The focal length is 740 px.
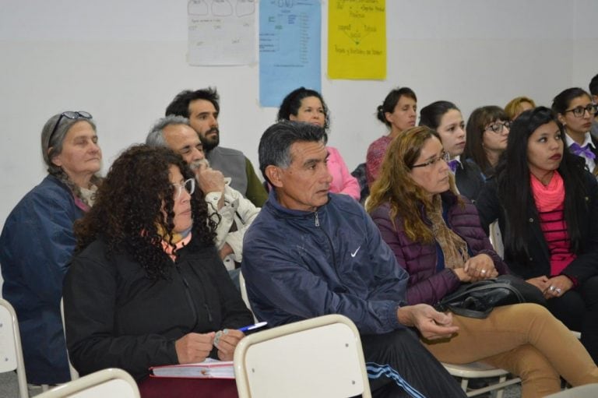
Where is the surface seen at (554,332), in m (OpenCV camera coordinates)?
(0.92, 0.48, 2.67)

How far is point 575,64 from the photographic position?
618 cm

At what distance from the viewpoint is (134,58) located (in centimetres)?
438

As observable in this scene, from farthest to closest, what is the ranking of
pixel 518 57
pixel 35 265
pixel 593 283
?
pixel 518 57 → pixel 593 283 → pixel 35 265

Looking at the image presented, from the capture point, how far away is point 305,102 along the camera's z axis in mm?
4355

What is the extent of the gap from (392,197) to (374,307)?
0.73 m

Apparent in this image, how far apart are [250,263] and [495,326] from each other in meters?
0.96

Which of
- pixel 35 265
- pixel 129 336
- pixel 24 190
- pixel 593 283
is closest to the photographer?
pixel 129 336

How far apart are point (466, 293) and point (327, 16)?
2.66 m

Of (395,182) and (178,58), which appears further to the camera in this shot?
(178,58)

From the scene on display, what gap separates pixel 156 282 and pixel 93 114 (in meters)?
2.25

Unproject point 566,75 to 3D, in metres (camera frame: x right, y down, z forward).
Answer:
(2.23, -1.03, 6.17)

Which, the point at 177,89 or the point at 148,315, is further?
the point at 177,89

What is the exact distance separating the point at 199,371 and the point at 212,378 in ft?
0.20

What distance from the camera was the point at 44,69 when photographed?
416cm

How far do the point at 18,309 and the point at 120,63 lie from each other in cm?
193

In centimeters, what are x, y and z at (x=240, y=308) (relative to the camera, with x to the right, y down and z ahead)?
(-20, 37, 249)

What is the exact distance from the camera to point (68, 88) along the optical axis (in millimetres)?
4219

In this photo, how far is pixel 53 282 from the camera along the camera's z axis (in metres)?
2.73

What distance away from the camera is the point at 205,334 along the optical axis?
2217 millimetres

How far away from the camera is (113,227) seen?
228 cm

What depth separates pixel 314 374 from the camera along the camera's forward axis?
6.39ft

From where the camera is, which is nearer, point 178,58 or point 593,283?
point 593,283
